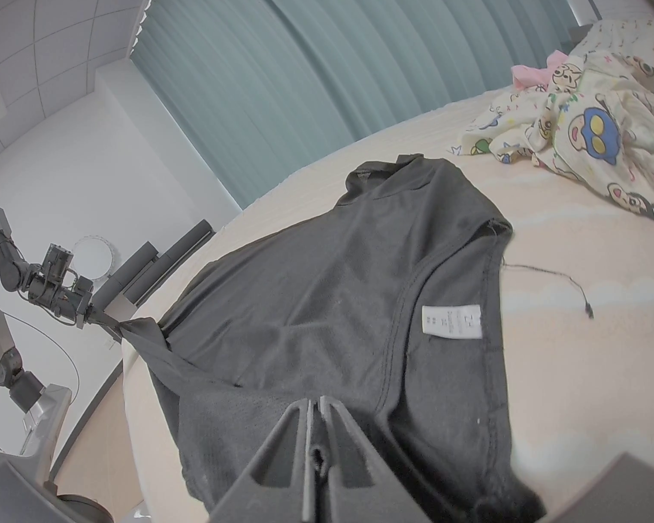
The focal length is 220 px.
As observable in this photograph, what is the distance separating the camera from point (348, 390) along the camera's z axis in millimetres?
108

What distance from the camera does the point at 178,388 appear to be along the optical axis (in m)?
0.156

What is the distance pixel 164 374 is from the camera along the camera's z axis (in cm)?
17.8

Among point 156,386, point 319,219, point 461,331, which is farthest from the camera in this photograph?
point 319,219

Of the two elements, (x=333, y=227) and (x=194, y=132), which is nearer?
(x=333, y=227)

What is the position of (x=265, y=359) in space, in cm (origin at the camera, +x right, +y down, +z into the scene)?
(-4.4, 7.1, 14.8)

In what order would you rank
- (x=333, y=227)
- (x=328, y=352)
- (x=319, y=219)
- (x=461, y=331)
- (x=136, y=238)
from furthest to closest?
(x=136, y=238) > (x=319, y=219) > (x=333, y=227) > (x=328, y=352) > (x=461, y=331)

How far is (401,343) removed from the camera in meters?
0.116

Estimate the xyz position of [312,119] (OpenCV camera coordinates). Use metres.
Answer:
(-0.098, -1.084, 1.565)

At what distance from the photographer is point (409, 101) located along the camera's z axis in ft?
3.943

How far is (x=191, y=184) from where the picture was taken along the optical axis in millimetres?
2179

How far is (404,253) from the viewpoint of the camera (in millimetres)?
175

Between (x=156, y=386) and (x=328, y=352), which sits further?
(x=156, y=386)

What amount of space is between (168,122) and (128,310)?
2.100 m

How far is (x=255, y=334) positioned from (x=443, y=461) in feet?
0.515

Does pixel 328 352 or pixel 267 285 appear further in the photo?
pixel 267 285

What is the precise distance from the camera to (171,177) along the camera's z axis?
203.7 centimetres

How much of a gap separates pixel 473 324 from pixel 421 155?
0.979ft

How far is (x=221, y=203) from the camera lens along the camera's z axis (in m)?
2.429

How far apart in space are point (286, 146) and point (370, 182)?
1774 mm

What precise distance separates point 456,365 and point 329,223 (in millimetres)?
245

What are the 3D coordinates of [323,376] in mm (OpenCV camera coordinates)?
(-1, 69, 123)

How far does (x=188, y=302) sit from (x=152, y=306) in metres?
0.376
